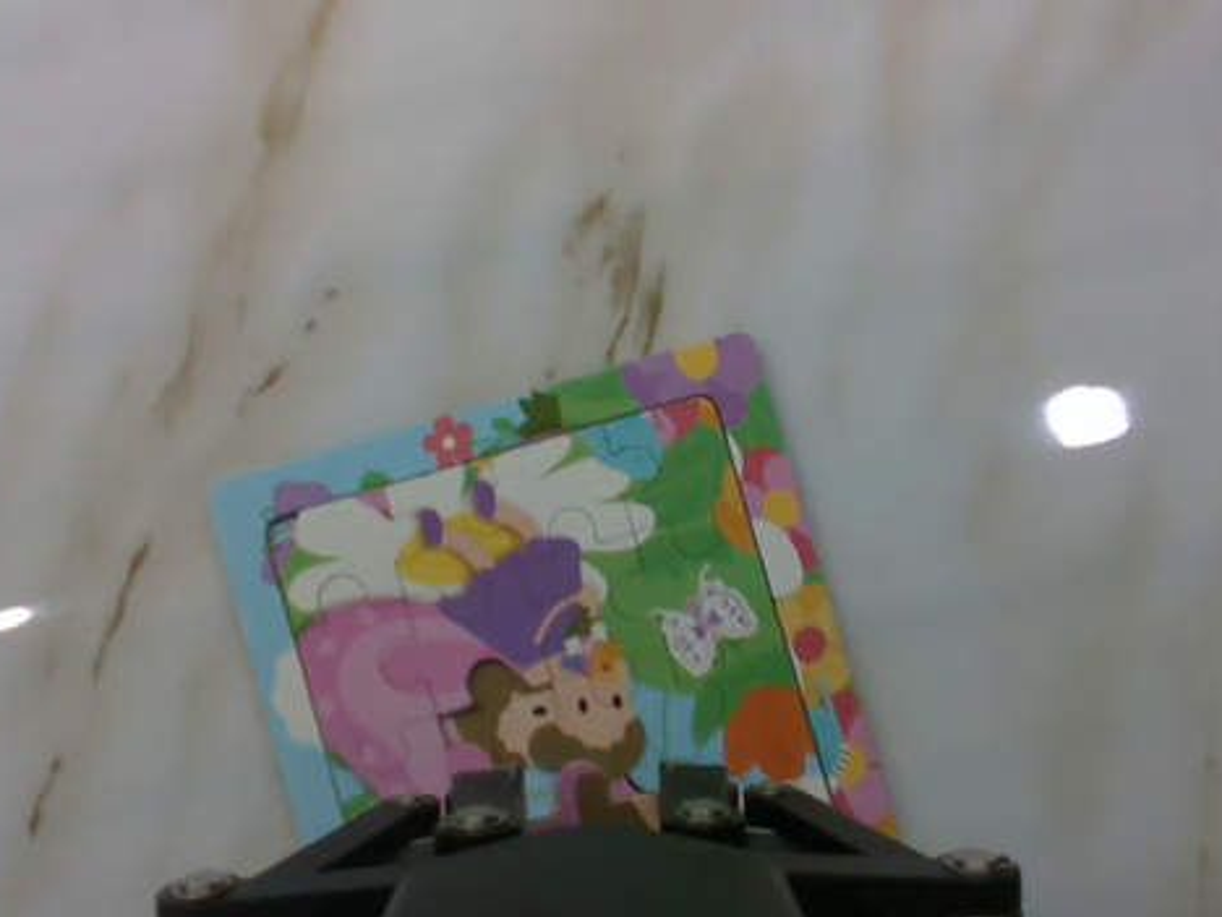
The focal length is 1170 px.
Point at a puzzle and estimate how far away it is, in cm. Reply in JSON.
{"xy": [531, 586], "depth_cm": 30.5}
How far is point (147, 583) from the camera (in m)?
0.31
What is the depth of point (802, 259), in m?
0.31
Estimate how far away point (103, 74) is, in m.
0.32
